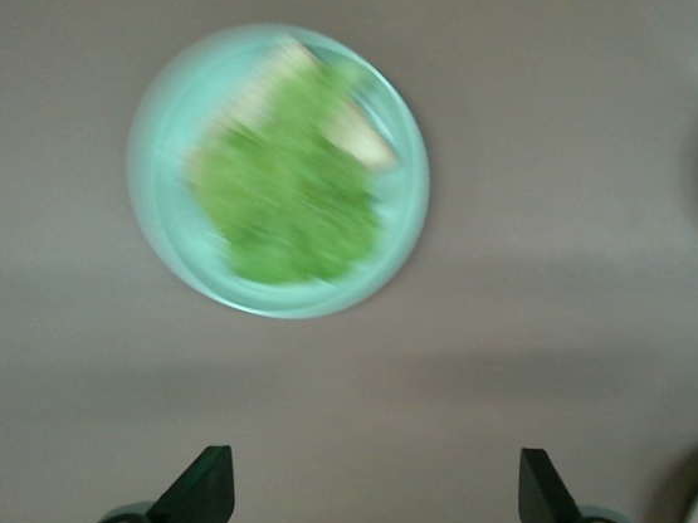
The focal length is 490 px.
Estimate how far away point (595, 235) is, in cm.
38.0
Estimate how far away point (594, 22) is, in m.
0.371
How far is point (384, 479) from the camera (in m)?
0.381
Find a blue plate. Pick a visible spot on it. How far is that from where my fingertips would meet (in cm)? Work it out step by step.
Where the fingertips would meet: pixel (375, 477), depth: about 16.4 cm
Blue plate: pixel (203, 79), depth: about 34.1 cm
Forward = object depth - fingertip depth = 34.1 - 16.4 = 17.7 cm
Right of the fingertips: about -13.3 cm
Down from the fingertips: about -21.3 cm
Total distance = sqrt(forward^2 + right^2 + down^2) = sqrt(17.7^2 + (-13.3)^2 + (-21.3)^2) = 30.7 cm
